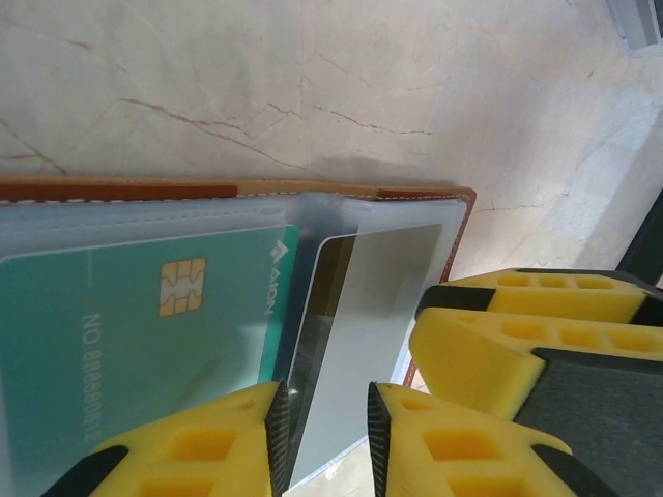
Q1. Of the two, the spot at pixel [210, 424] and the grey card @ [363, 300], which one is farther back?
A1. grey card @ [363, 300]

Q2. Let me know the depth of the spot at pixel [234, 178]. I need it in cm.
A2. 8.5

Q3. If you stretched a string from the grey card @ [363, 300] straight to the spot at pixel [489, 140], how long would it be, in cm?
A3. 8.2

Q4. Please report the distance between the lens and the spot at pixel [354, 114]. I need it in cm.
A4. 10.0

Q5. camera to the spot at pixel [57, 182] distance pls
I need it in cm.
A5. 6.2

Q6. How far off is the spot at pixel [489, 140] from whoever took this picture, in cm?
A6. 15.0

Q7. Is the spot at pixel [532, 237] less than 17 cm out from the lens?
A7. no

